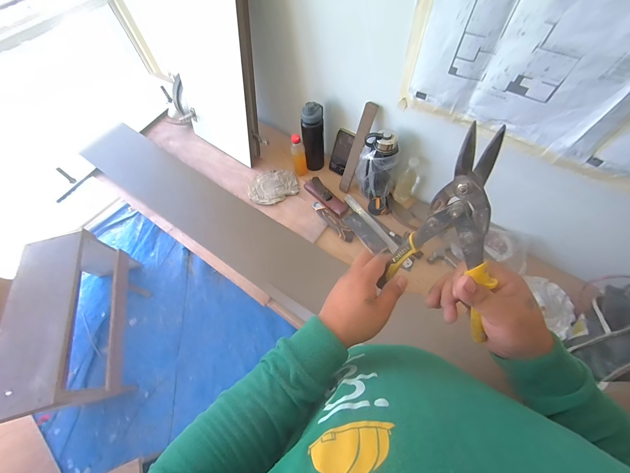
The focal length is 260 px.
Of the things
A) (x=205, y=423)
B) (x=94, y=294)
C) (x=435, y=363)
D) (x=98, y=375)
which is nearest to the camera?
(x=205, y=423)

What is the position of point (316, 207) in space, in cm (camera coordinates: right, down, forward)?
(0.3, -10.6, 95.7)

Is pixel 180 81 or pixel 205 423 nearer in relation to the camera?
pixel 205 423

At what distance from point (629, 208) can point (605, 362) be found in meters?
0.357

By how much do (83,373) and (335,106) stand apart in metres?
1.717

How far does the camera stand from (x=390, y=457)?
17.0 centimetres

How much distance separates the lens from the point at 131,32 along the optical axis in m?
1.379

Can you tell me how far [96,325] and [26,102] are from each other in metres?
1.196

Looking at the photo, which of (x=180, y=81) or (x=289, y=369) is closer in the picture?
(x=289, y=369)

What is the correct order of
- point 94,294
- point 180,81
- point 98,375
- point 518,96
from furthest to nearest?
point 94,294
point 98,375
point 180,81
point 518,96

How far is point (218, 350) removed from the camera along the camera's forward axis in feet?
4.448

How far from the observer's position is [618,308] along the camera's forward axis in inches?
24.34

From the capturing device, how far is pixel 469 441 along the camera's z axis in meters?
0.193

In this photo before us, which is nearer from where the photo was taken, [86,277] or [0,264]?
[0,264]

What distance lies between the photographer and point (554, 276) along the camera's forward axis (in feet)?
2.623

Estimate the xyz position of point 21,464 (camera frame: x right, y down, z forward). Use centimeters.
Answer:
(-123.9, 95.7, 111.1)

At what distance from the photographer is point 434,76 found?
2.016ft

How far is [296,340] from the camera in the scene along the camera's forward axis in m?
0.314

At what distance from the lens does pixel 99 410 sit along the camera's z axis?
4.082 ft

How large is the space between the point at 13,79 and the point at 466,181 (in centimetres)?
204.4

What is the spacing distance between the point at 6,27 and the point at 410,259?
2.020 metres

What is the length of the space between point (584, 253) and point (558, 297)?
0.466 ft

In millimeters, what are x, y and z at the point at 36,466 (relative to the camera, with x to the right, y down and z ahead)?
(-1188, 979, 1125)
